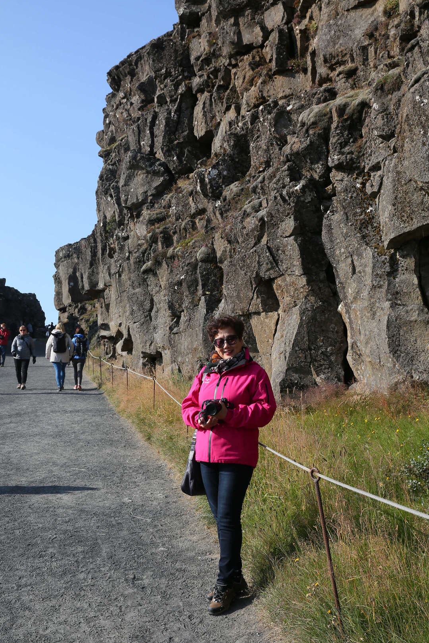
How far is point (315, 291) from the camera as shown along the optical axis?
43.2 ft

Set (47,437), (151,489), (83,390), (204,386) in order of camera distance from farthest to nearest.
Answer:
1. (83,390)
2. (47,437)
3. (151,489)
4. (204,386)

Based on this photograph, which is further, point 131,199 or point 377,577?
point 131,199

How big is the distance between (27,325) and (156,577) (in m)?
73.0

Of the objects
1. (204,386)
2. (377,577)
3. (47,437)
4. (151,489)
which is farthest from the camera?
(47,437)

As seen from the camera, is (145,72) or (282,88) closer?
(282,88)

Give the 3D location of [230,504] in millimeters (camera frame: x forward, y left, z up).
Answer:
(4314, -119, -1396)

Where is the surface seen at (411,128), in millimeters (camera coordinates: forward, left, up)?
(10176, -3518, 3457)

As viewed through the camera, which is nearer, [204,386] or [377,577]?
[377,577]

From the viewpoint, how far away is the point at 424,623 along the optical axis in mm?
3327

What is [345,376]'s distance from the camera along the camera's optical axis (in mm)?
12917

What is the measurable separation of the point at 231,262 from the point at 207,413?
38.5 feet

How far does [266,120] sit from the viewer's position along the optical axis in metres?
16.8

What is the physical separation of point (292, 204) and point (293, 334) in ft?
10.2

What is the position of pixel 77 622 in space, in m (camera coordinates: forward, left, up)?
(4.25, 1.03, -2.26)

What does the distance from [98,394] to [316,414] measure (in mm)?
10861

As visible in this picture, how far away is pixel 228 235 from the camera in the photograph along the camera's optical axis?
16.7 m

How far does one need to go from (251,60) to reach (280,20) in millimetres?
1744

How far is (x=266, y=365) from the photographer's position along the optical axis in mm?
14300

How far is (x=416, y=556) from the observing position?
409 centimetres

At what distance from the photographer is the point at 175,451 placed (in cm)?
925

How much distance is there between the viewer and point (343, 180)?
1273 cm

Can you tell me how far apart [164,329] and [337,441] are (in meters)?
15.2
